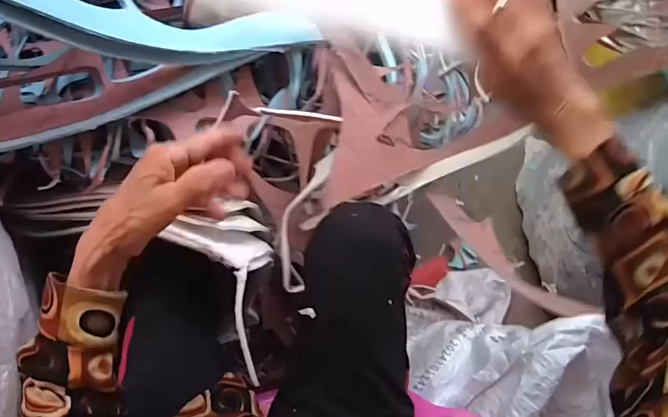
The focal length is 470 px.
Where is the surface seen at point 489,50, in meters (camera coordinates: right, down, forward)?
(0.100, -0.098, 0.275)

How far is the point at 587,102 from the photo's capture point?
305 millimetres

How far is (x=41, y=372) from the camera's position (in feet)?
0.97

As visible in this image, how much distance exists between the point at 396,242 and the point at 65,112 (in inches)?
15.03

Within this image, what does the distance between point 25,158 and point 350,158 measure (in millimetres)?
394

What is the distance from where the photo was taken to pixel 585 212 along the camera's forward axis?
1.039ft

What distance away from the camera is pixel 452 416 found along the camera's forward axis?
0.43 meters

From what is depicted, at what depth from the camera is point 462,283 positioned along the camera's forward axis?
992 millimetres

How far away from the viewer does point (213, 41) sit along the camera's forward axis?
1.635ft

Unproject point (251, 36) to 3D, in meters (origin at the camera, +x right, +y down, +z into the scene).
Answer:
(-0.099, -0.203, 0.527)

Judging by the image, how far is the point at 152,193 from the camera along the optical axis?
296 millimetres

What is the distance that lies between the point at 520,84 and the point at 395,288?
0.817 ft

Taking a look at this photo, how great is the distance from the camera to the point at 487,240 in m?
0.72

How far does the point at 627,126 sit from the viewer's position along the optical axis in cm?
84.5

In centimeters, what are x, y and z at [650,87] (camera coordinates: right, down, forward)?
(85.9, -28.6, 102.8)
